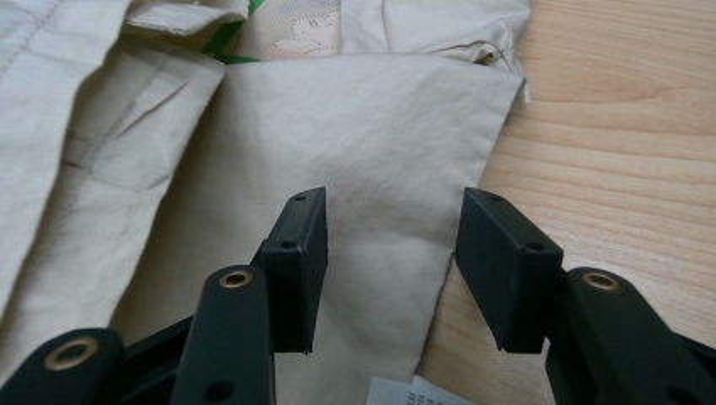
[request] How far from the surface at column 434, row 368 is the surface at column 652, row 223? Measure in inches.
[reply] 3.2 inches
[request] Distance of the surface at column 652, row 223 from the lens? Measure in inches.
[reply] 4.4 inches
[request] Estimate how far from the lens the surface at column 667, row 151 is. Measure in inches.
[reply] 4.9 inches
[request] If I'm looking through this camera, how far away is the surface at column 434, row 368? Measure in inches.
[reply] 3.8 inches
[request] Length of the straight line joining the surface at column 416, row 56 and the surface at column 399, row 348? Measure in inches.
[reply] 3.7 inches
